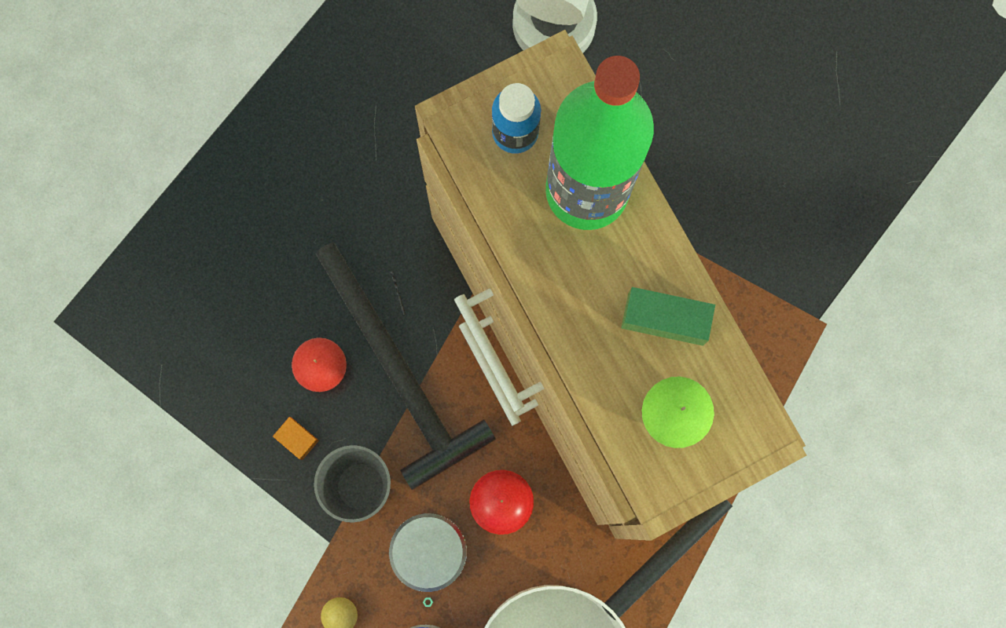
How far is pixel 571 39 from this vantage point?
4.019ft

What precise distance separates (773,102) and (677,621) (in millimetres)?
1131

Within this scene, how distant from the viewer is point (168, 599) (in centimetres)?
237.8

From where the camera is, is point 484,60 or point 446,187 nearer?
point 446,187

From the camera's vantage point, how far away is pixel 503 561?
58.64 inches

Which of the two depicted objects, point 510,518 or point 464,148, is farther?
point 510,518

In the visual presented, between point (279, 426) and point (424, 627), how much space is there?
0.928 feet

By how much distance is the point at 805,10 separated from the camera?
1.599 meters

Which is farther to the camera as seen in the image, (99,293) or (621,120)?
(99,293)

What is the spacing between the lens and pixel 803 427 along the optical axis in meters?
2.435

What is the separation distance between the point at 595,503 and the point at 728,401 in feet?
0.817

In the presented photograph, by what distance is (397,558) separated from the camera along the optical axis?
1.455m

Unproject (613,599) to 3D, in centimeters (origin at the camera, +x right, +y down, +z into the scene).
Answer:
(11.6, 30.0, 139.2)

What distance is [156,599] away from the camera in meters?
2.378

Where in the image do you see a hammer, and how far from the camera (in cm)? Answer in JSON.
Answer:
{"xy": [403, 380], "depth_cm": 149.6}

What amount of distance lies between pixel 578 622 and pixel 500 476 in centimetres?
18.8

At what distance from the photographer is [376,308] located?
5.042 ft

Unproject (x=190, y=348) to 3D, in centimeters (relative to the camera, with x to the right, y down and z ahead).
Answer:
(-36.0, 4.0, 152.8)
